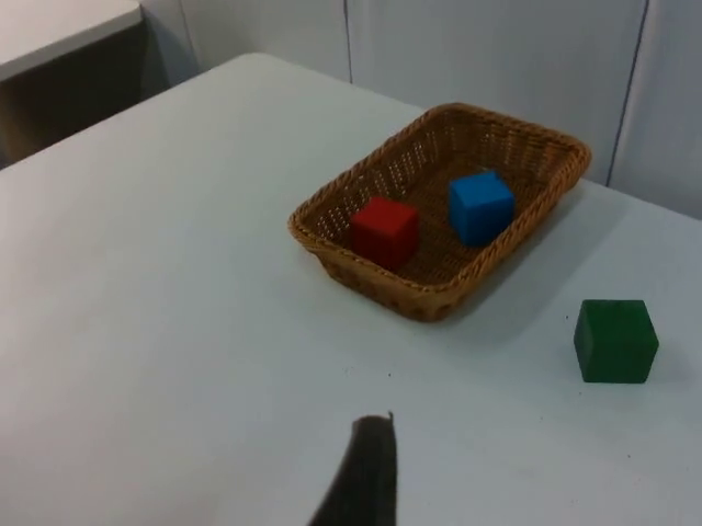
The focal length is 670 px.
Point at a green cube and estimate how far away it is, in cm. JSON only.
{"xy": [615, 334], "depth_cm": 52.7}
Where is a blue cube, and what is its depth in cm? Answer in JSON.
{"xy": [480, 202], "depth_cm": 64.5}
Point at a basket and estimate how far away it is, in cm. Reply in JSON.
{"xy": [456, 141], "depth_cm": 78.8}
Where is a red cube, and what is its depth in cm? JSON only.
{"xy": [386, 227], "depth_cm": 62.9}
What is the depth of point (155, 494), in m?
0.505
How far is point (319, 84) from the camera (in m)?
0.993
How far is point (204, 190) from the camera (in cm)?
80.5
